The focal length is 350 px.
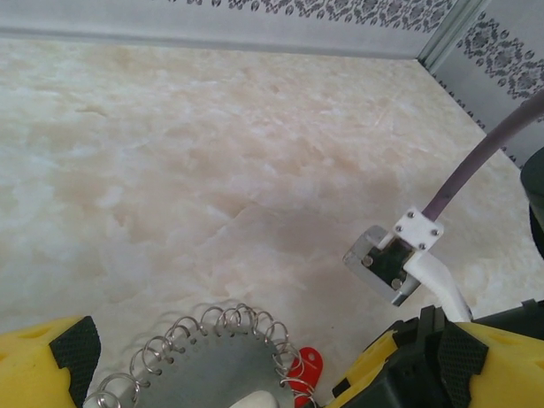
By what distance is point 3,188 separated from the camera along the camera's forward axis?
264 millimetres

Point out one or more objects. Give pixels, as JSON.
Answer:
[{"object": "keyring", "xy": [197, 375]}]

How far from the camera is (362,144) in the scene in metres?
0.455

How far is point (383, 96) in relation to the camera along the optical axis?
55.0 centimetres

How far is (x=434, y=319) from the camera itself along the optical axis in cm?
20.7

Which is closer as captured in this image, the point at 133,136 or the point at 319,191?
the point at 133,136

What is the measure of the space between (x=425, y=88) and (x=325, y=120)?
28.1 centimetres

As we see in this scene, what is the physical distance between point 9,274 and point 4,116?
0.508 feet

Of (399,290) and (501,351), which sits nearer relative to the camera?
(501,351)

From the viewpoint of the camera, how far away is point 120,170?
309mm

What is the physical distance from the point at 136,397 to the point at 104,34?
1.352ft

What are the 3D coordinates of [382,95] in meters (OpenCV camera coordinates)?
(0.175, -0.172, 0.553)

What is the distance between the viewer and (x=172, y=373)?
228mm

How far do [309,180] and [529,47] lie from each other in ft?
1.706

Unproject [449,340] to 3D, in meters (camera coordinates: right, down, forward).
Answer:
(0.046, 0.036, 0.090)

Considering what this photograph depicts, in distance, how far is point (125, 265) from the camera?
0.854 feet

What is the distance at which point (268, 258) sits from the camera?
1.003 feet

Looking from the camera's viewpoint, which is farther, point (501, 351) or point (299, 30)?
point (299, 30)
